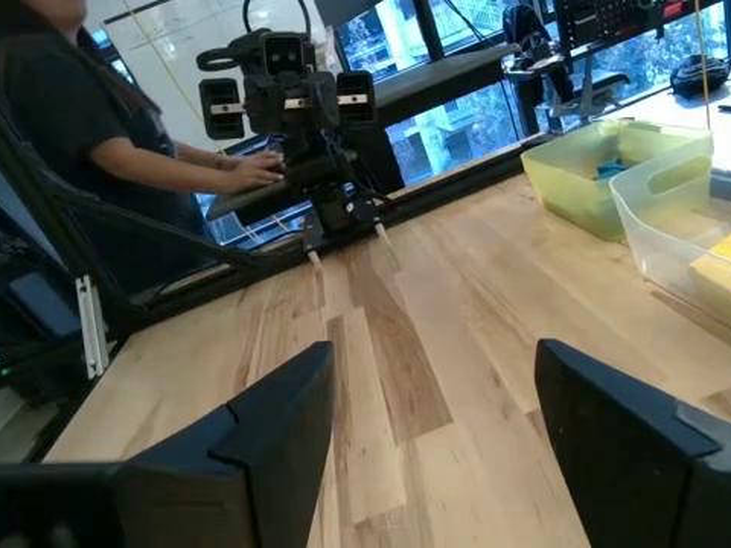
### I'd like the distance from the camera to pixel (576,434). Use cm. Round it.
About 8 centimeters.

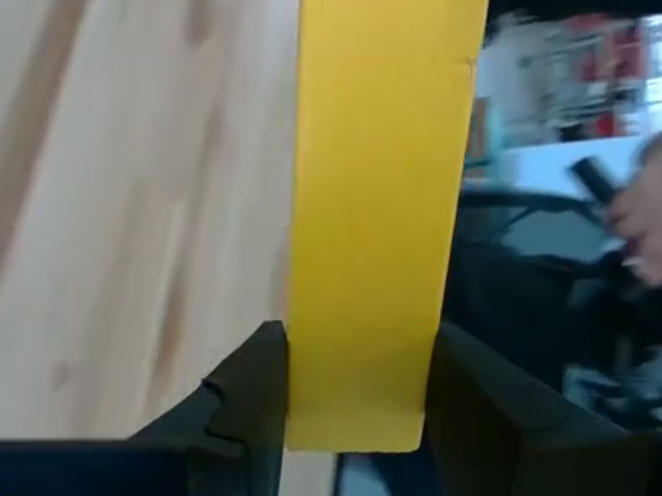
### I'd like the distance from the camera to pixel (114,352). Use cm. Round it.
About 24 centimeters.

